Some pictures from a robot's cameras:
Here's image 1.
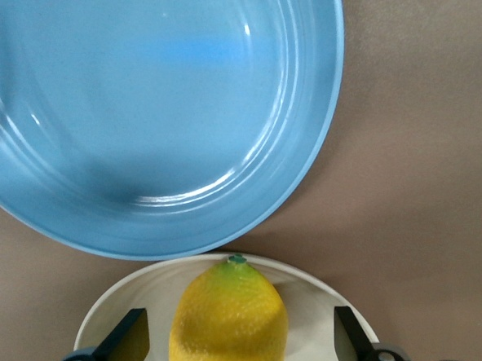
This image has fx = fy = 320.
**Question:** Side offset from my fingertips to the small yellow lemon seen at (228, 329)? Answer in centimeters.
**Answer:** left by 0.5 centimeters

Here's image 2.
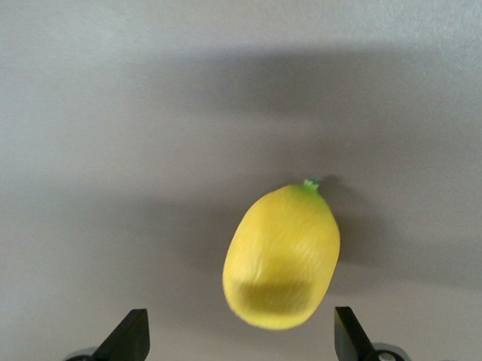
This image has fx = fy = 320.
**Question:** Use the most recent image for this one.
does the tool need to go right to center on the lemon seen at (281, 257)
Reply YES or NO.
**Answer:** YES

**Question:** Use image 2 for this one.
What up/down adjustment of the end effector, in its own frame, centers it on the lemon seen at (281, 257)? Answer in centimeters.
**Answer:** up by 3.0 centimeters

